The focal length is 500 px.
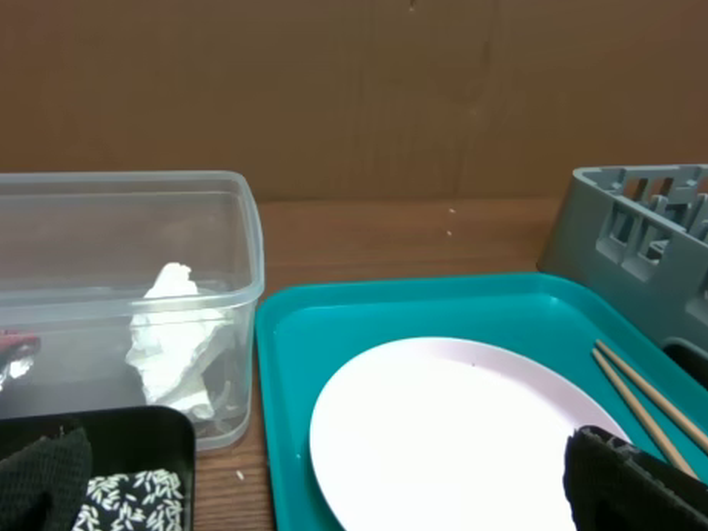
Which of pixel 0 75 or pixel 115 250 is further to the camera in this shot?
pixel 0 75

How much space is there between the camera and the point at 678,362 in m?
0.38

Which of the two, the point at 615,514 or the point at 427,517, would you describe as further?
the point at 427,517

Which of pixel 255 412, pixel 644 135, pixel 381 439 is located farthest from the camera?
pixel 644 135

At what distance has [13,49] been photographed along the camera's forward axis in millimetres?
479

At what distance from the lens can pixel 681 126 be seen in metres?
0.70

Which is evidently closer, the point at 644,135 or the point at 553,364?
the point at 553,364

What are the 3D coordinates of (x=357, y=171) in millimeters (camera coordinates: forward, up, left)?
(622, 117, -3)

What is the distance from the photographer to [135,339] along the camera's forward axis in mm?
244

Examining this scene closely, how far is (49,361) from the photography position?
0.24 metres

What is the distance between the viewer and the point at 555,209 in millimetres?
670

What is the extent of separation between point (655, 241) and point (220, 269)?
357 mm

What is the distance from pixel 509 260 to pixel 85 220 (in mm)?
405

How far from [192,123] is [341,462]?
426 millimetres

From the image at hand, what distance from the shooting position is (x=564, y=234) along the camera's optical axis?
492 mm

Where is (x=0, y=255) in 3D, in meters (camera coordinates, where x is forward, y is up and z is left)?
(0.374, 0.008, 0.277)

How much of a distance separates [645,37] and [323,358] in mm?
571

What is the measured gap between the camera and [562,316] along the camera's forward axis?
44.3cm

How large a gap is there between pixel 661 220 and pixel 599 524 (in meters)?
0.37

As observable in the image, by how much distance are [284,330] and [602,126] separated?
0.53 metres

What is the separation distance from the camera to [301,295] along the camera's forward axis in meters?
0.42

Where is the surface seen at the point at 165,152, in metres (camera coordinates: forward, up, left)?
(0.560, 0.129, 0.216)

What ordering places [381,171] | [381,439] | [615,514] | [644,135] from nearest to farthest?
[615,514], [381,439], [381,171], [644,135]
